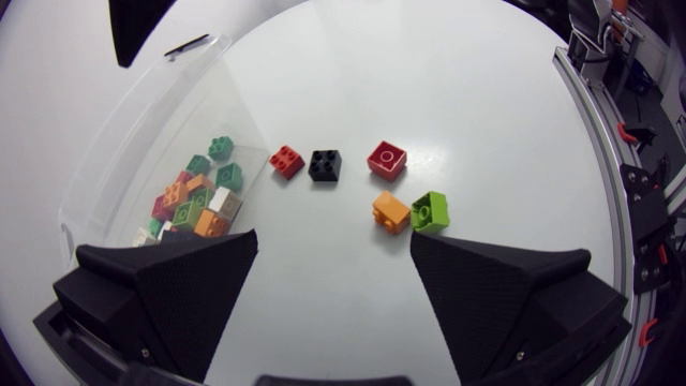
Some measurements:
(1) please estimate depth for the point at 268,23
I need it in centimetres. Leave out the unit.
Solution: 69.6
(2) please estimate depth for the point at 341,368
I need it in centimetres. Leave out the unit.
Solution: 17.1
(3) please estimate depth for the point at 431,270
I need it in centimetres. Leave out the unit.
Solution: 8.4
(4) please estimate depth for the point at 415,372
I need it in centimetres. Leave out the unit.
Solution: 15.2
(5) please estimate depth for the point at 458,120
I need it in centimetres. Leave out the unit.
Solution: 27.8
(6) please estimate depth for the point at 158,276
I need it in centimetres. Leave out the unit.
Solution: 4.2
